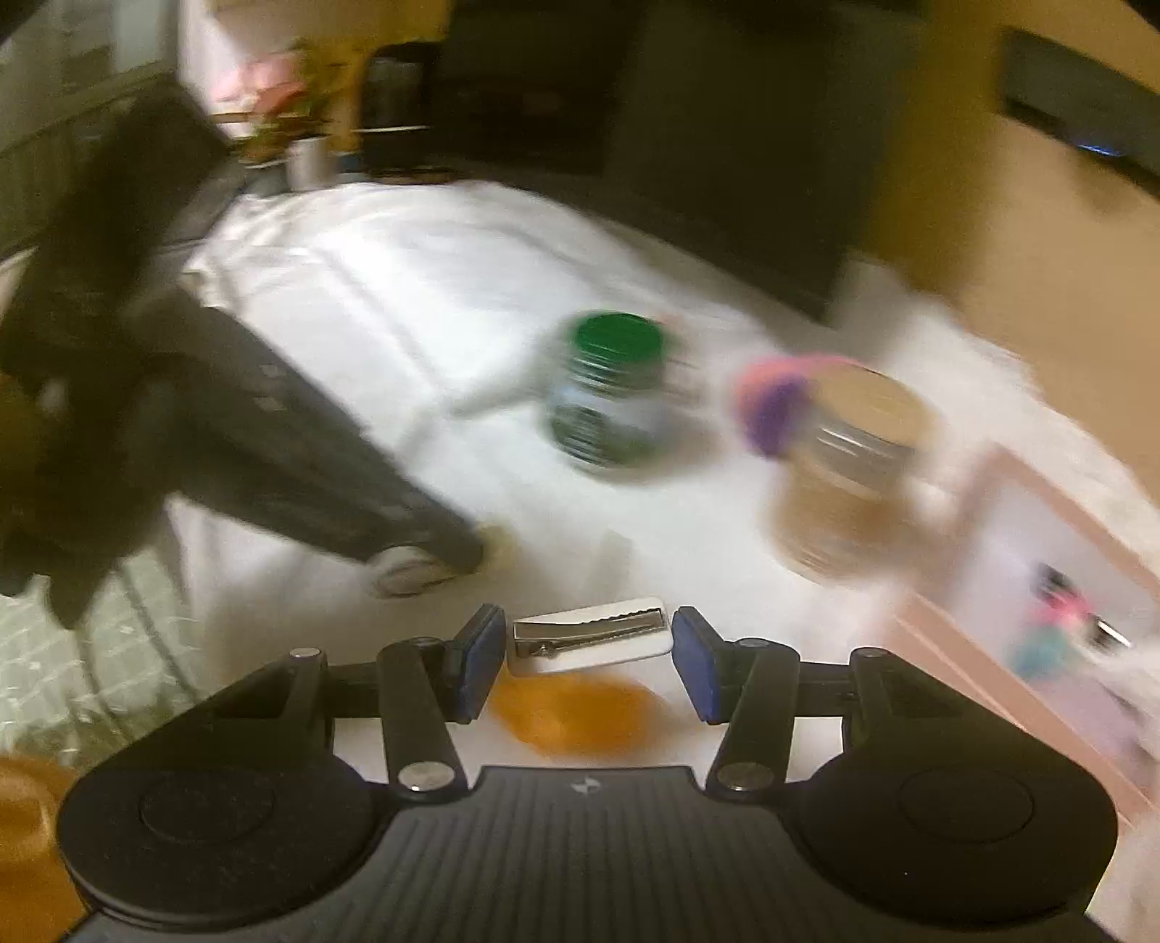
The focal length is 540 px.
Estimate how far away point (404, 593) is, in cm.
25.8
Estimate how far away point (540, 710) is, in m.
0.197
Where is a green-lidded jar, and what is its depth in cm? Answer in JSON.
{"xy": [606, 400], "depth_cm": 29.5}
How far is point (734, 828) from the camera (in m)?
0.047
